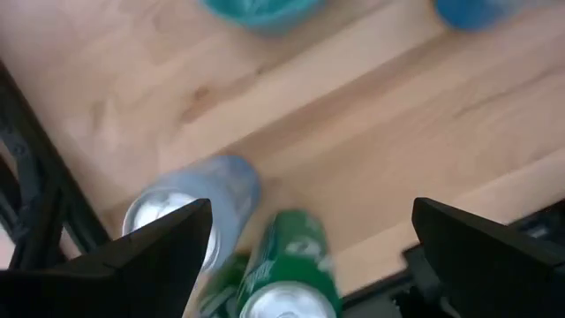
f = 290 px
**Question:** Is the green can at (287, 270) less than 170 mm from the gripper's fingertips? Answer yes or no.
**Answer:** Yes.

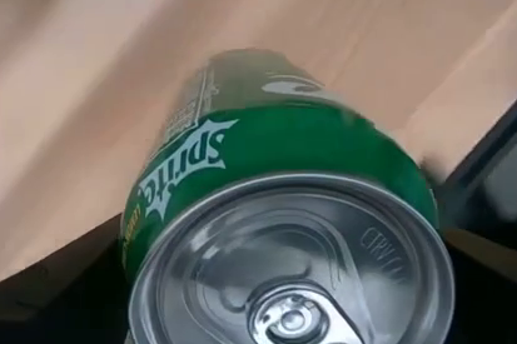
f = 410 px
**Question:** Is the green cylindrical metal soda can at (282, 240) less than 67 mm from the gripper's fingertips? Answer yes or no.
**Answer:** Yes.

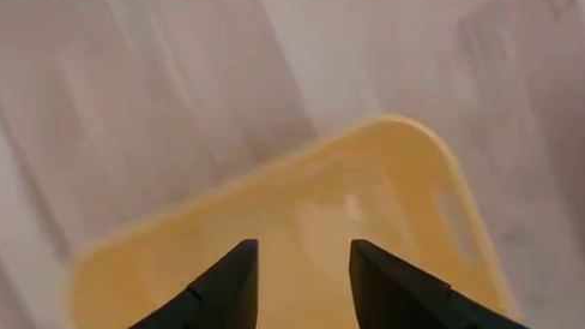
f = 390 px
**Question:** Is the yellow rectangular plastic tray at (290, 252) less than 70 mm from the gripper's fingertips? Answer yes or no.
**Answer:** No.

